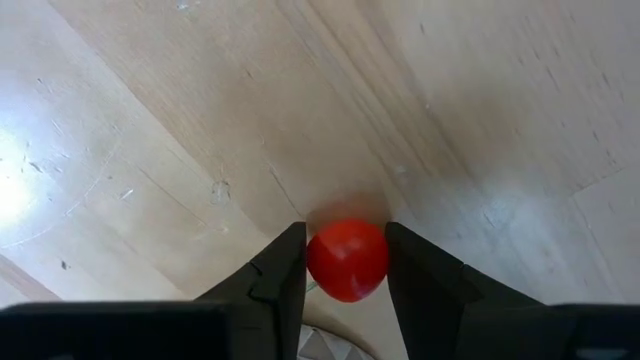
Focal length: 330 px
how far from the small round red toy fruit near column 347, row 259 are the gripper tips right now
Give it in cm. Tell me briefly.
1.8cm, roughly.
